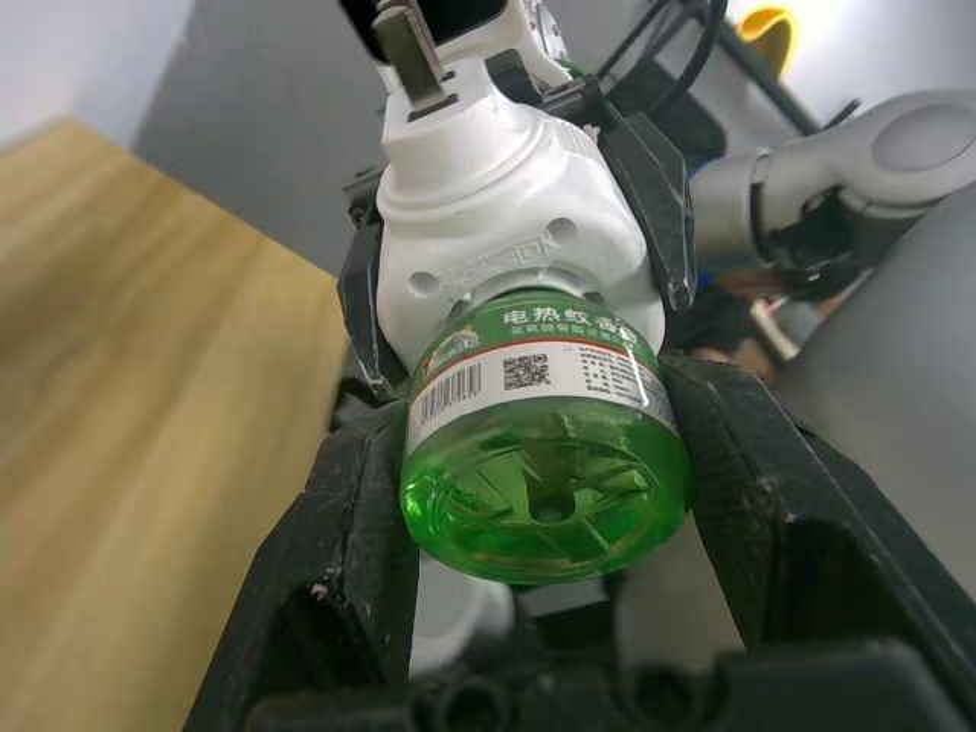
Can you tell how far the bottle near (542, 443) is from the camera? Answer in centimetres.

7.6 centimetres from the camera.

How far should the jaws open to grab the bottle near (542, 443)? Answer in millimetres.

Just about 37 millimetres.

